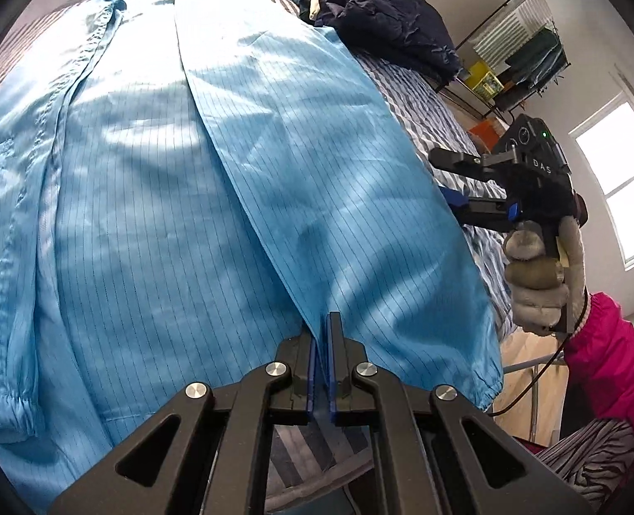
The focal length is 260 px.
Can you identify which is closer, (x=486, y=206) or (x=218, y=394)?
(x=218, y=394)

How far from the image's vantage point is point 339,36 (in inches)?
10.18

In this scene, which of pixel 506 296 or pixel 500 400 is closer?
pixel 506 296

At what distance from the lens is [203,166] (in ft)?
0.407

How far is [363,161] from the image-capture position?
16.7 cm

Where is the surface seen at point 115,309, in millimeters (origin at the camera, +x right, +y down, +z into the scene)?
(-87, 23, 83)

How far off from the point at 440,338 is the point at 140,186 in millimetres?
193

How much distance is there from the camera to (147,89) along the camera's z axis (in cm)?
12.0

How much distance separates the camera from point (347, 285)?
12.7cm

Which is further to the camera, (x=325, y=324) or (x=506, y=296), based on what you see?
(x=506, y=296)

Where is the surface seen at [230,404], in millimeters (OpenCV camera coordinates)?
(-26, 45, 65)

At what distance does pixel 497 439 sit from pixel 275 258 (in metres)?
0.116

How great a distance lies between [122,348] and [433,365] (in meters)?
0.162

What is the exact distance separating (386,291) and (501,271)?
0.211m

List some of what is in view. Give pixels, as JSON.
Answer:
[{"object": "dark navy padded jacket", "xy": [385, 24]}, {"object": "metal rack", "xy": [523, 45]}, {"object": "bright window", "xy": [618, 178]}]

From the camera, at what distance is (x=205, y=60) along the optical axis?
0.153 m

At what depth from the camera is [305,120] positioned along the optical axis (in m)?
0.167

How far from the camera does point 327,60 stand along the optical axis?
0.202m
